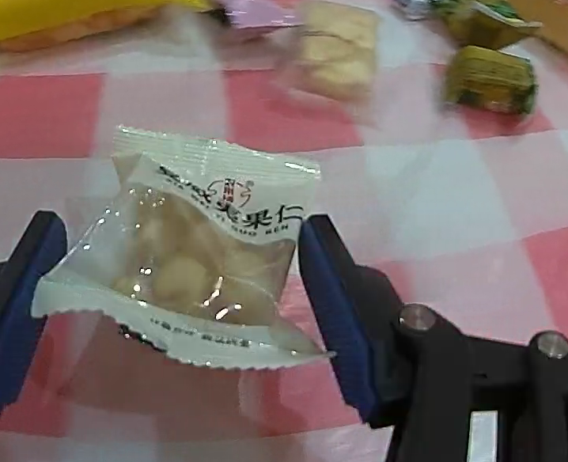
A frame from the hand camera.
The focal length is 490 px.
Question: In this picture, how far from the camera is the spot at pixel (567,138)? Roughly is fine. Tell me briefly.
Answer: The spot at pixel (567,138) sits 0.22 metres from the camera.

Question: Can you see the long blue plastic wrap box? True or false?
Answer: false

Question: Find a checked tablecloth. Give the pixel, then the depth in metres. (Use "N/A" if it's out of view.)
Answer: (176,97), 0.20 metres

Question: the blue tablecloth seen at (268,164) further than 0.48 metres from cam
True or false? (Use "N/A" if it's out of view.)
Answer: N/A

